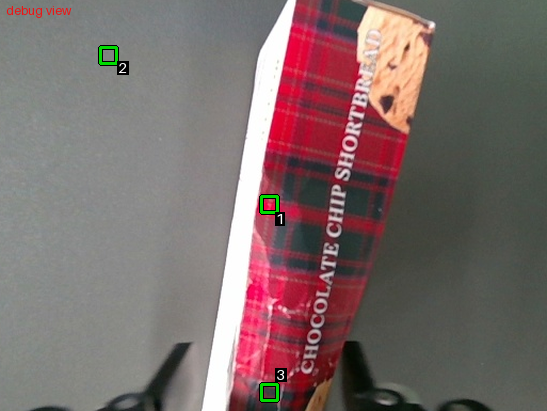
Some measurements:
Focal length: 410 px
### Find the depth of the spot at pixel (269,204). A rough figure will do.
The spot at pixel (269,204) is at a depth of 114mm.

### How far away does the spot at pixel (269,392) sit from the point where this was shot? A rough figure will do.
The camera is separated from the spot at pixel (269,392) by 120mm.

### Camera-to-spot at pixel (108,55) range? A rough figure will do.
Judging by eye, the spot at pixel (108,55) is 177mm from the camera.

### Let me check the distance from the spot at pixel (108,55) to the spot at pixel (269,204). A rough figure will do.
The actual distance between the spot at pixel (108,55) and the spot at pixel (269,204) is close to 112mm.

